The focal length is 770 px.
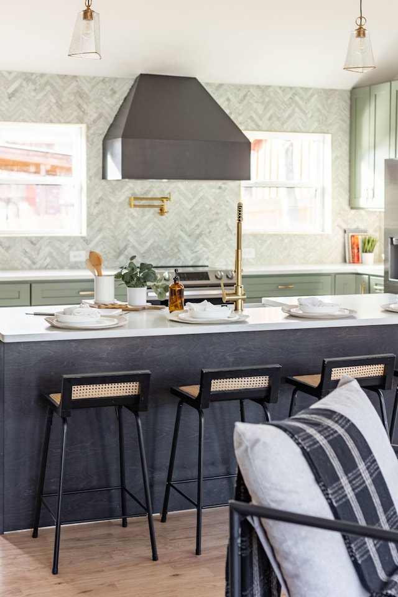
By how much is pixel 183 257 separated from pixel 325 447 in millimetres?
4630

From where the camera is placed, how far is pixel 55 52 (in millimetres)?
5566

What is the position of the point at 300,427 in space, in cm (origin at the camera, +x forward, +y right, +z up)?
(184, 24, -31)

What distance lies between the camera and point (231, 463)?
11.6ft

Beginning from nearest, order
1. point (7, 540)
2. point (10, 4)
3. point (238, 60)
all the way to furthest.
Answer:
point (7, 540), point (10, 4), point (238, 60)

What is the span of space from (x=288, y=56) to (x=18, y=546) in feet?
14.4

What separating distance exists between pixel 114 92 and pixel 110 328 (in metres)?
3.31

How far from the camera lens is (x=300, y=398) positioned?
143 inches

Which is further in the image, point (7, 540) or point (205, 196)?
point (205, 196)

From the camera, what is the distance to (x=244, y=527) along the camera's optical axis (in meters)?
1.77

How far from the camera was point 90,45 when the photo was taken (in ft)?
9.94

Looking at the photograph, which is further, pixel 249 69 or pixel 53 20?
pixel 249 69

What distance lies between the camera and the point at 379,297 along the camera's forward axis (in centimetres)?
455

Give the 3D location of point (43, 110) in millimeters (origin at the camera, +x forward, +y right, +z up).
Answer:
(5895, -1198, 1447)

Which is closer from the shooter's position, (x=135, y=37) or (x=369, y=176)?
(x=135, y=37)

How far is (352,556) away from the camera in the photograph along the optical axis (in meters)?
1.76

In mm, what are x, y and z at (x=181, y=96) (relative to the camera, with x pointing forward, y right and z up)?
(5871, -136, 1551)

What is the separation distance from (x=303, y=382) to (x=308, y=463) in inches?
58.7

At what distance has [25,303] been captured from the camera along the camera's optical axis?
5.39 meters

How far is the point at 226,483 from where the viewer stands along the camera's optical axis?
3.54 metres

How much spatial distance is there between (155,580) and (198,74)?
4349 millimetres

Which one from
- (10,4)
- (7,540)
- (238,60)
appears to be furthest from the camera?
(238,60)

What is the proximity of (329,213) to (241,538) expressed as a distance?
5.33 metres
